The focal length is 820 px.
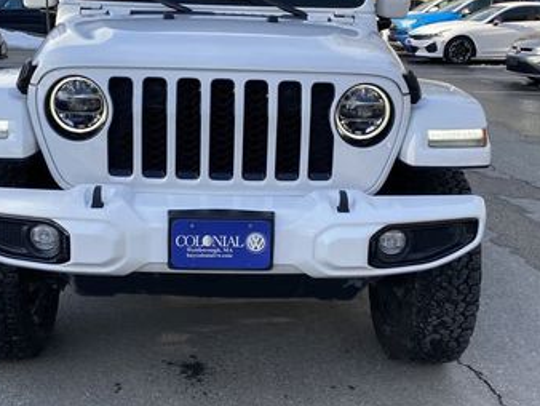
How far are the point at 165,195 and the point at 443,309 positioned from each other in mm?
1191

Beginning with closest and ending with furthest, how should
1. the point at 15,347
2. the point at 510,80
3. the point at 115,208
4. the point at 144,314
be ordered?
the point at 115,208 → the point at 15,347 → the point at 144,314 → the point at 510,80

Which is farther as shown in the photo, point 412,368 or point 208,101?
point 412,368

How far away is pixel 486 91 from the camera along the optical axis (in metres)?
13.2

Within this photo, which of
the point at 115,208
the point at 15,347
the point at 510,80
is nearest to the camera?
the point at 115,208

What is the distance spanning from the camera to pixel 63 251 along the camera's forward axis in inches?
108

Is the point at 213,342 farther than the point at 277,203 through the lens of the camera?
Yes

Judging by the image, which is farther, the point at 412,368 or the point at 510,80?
the point at 510,80

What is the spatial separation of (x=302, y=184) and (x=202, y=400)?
96 centimetres

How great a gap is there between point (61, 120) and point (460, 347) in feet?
5.92

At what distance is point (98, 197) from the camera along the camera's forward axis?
2.73m

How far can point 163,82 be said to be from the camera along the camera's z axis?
2850 mm

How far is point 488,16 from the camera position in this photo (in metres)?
18.4

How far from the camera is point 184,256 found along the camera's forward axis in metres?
2.73

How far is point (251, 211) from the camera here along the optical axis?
274 centimetres

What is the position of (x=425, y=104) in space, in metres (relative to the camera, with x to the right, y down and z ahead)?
(0.59, -0.37, 3.11)

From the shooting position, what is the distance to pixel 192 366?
349 cm

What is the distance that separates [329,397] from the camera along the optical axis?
327 cm

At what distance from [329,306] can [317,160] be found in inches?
54.8

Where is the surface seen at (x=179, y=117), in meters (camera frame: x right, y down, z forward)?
(-0.32, -0.30, 2.89)

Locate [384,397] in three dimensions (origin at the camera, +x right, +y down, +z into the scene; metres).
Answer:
(0.45, 0.77, 3.28)

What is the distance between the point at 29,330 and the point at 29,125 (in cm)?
87

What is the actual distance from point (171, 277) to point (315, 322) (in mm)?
1316
